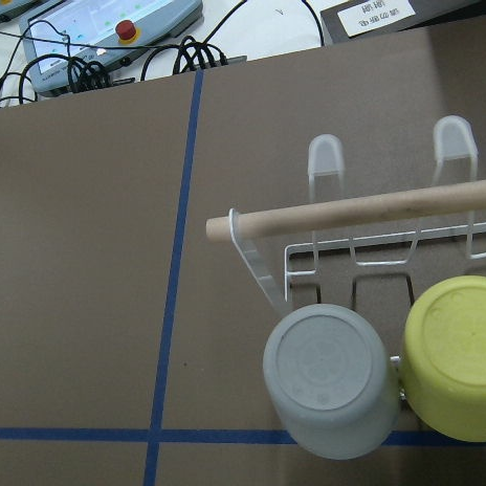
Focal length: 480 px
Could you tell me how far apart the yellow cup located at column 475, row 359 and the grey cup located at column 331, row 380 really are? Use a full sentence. As the crow flies, the yellow cup located at column 475, row 359 to the grey cup located at column 331, row 380 is 6.1cm.
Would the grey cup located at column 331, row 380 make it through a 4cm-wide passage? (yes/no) No.
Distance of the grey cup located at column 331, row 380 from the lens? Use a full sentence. The grey cup located at column 331, row 380 lies at roughly 21.6cm from the camera.
